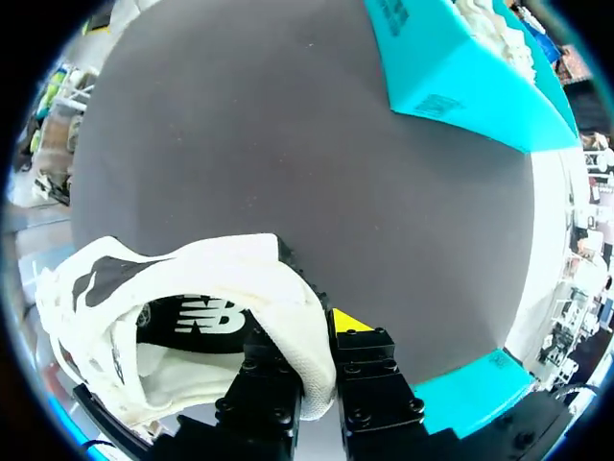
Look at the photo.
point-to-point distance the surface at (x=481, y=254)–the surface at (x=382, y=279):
16.1 centimetres
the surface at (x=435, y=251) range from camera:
21.4 centimetres
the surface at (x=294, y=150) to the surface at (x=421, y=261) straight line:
18.8 centimetres
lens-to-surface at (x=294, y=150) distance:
18.9 centimetres
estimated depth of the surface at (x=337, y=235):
20.5 centimetres
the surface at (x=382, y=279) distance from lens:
21.6 centimetres
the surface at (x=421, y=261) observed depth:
21.5 centimetres
